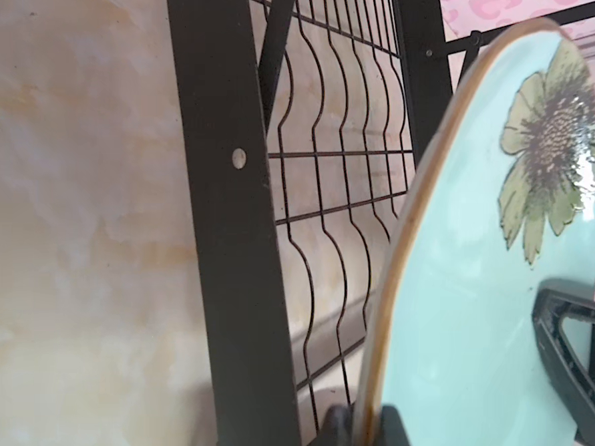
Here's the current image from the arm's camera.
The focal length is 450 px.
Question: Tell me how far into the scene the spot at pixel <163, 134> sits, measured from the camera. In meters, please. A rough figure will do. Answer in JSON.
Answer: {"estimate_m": 0.24}

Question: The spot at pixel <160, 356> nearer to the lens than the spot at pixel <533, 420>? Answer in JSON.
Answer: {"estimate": false}

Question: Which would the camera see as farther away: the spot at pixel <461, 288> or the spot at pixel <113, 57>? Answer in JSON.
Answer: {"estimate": "spot at pixel <113, 57>"}

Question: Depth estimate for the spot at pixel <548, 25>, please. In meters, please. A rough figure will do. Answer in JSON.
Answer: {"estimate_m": 0.13}

